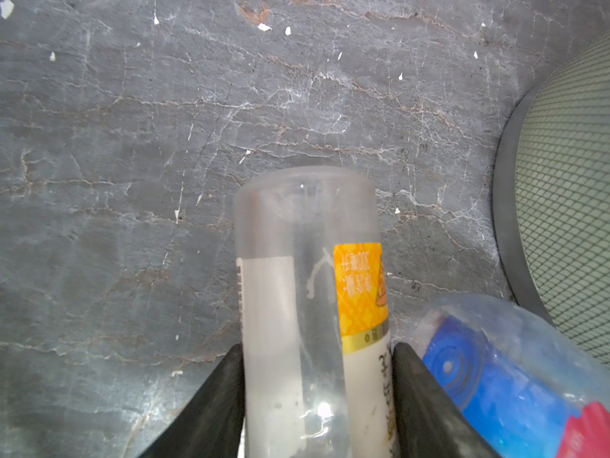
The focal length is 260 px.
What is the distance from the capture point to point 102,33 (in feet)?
0.442

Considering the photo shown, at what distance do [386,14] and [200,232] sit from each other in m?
0.160

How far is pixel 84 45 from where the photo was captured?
13.3 centimetres

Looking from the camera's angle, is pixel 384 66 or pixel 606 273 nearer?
pixel 606 273

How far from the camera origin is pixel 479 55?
5.92 inches

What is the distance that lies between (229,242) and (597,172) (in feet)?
0.532

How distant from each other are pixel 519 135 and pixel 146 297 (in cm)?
21.1

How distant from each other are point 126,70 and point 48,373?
0.134 metres

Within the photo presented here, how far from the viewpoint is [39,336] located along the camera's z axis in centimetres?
11.8

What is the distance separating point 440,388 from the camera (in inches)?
2.58

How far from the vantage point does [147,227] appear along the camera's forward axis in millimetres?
126

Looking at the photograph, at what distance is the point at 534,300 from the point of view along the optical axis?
132 mm

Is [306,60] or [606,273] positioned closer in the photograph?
[606,273]

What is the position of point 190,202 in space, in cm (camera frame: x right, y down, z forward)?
(-5.5, -1.2, 12.8)

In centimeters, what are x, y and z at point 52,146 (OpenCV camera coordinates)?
(-11.8, -3.6, 12.7)

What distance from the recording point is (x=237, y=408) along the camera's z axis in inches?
3.40

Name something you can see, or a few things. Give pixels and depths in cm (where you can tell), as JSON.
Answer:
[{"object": "desk", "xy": [114, 158], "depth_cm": 12.8}, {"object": "orange-and-white label", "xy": [361, 294], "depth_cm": 7.4}, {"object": "Fiji bottle", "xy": [510, 388]}]
